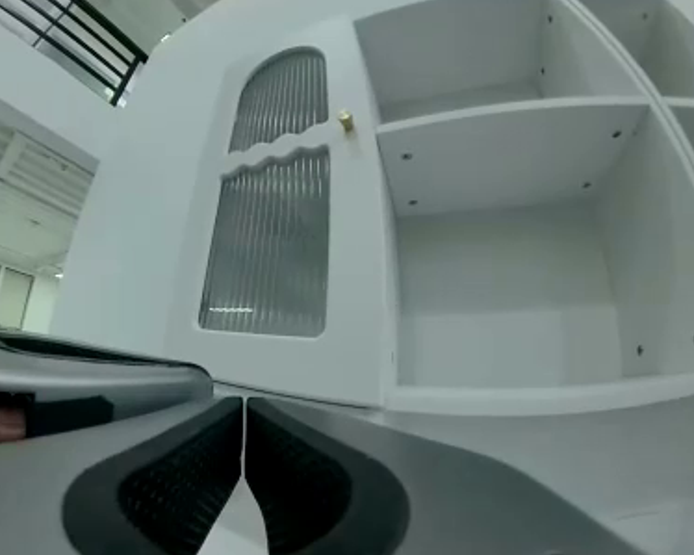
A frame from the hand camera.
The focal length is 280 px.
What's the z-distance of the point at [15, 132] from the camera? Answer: Roughly 0.817 m.
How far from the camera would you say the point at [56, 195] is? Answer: Estimated at 1.523 m.
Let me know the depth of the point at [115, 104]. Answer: I'd estimate 1.381 m.
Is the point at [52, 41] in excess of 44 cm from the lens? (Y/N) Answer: Y
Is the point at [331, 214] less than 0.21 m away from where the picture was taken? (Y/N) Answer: N
